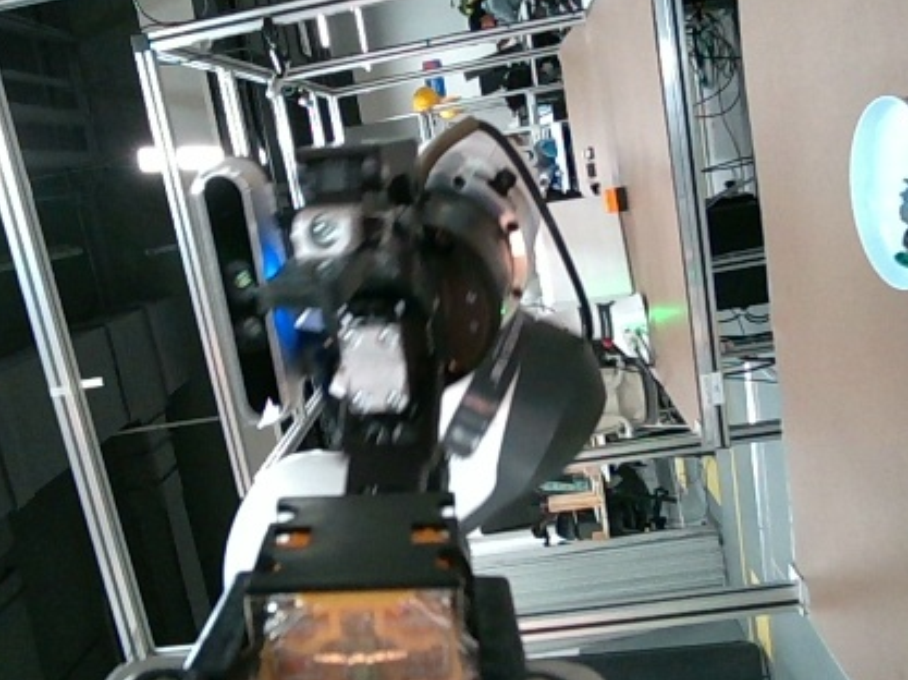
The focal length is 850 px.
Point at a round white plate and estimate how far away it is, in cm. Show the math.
Pixel: (898, 138)
Opposite edges: (904, 99), (904, 288)
Apparent span = 288 - 99 = 189 px
Actual span ≈ 17.4 cm
Depth = focal length × actual span / apparent span = 850 × 17.4 / 189 = 78.3 cm
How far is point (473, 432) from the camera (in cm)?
38.8
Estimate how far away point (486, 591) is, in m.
0.15
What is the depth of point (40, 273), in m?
1.37
